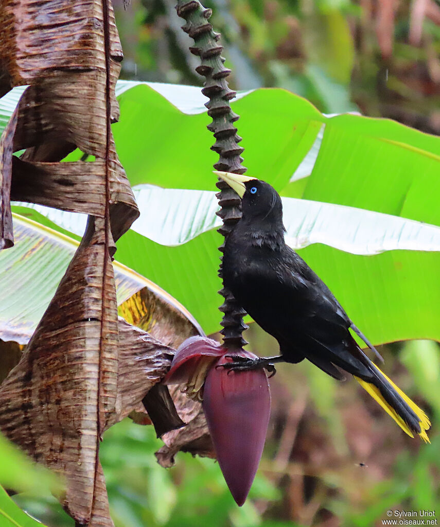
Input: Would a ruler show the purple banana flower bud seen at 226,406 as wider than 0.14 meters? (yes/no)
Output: No.
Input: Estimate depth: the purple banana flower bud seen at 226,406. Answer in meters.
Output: The depth is 1.039 meters.
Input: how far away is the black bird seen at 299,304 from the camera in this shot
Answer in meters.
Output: It's 1.216 meters away.
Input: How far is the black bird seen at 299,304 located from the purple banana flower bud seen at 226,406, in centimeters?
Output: I get 22.3 centimeters.
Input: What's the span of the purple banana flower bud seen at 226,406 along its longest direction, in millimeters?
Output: It's about 178 millimeters long.
